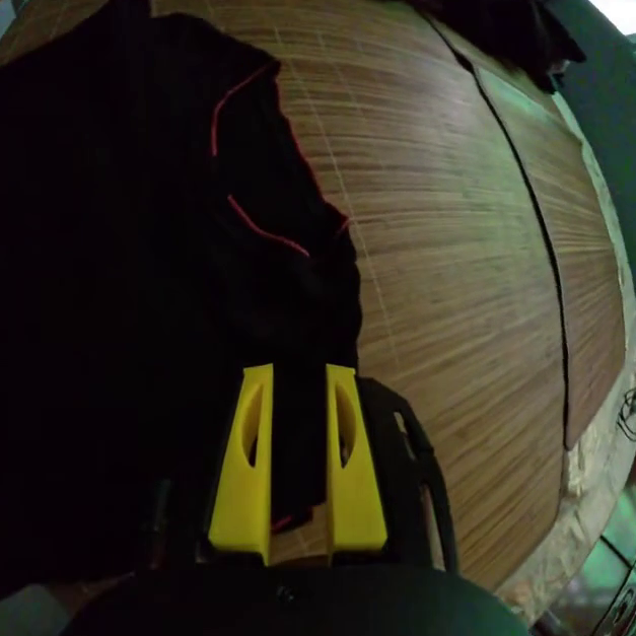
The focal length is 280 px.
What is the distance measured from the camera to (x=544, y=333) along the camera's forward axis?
336 millimetres

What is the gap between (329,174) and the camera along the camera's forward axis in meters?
0.23

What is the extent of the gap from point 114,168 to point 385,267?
227 millimetres

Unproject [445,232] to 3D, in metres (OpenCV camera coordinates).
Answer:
(0.129, -0.091, 0.272)

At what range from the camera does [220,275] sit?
184 mm

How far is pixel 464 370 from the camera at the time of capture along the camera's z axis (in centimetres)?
26.4

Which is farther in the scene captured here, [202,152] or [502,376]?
[502,376]

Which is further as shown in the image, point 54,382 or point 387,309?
point 387,309

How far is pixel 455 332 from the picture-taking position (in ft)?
0.86

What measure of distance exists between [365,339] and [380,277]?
0.05 metres

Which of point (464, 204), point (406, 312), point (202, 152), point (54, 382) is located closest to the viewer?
point (54, 382)

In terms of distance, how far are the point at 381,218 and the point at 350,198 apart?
3.3 cm

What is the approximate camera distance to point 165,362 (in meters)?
0.16

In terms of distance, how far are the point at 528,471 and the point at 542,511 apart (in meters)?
0.16

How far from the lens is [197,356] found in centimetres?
17.0

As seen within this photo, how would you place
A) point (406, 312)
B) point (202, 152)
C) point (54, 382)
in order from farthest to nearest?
point (406, 312)
point (202, 152)
point (54, 382)

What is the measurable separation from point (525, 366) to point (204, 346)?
377 millimetres

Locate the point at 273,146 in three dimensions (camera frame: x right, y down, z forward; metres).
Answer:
(-0.033, -0.139, 0.209)

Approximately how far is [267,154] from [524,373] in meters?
0.38

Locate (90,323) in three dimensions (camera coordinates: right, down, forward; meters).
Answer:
(-0.145, -0.004, 0.147)

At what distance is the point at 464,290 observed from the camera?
27.3 centimetres

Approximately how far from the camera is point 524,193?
0.35 meters

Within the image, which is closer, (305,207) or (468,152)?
(305,207)
